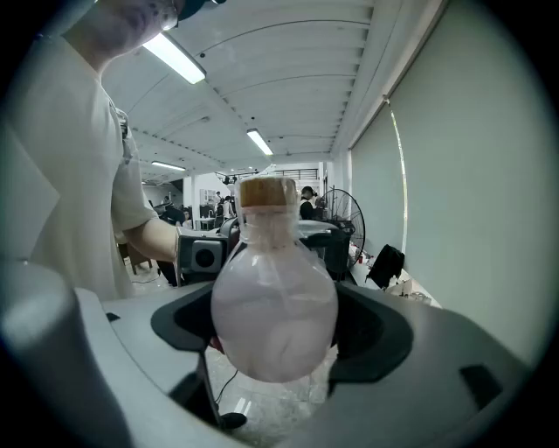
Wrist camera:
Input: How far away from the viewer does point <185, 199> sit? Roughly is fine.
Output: 4.7 meters
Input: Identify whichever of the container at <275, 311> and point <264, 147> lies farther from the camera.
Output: point <264, 147>
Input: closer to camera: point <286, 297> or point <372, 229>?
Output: point <286, 297>
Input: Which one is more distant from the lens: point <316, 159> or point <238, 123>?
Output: point <316, 159>
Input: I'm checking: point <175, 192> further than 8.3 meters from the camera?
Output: no
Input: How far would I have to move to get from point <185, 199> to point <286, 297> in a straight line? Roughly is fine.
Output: 6.0 meters
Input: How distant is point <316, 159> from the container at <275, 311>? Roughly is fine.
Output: 4.5 meters
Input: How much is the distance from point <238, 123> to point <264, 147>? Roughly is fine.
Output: 0.7 meters
